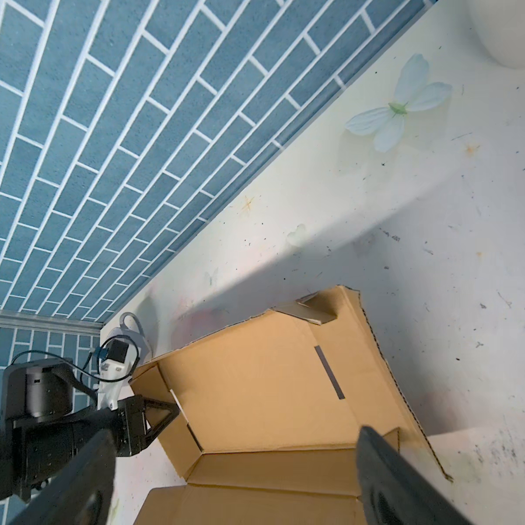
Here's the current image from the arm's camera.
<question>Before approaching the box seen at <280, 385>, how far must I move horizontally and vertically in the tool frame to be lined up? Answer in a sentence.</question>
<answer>Aligning the claw with the box seen at <280, 385> in the gripper's frame takes 5.4 cm right and 15.4 cm down.</answer>
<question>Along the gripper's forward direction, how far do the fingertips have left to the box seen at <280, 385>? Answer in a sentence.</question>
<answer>For the fingertips to be even with the box seen at <280, 385>, the arm must advance 16.9 cm.</answer>
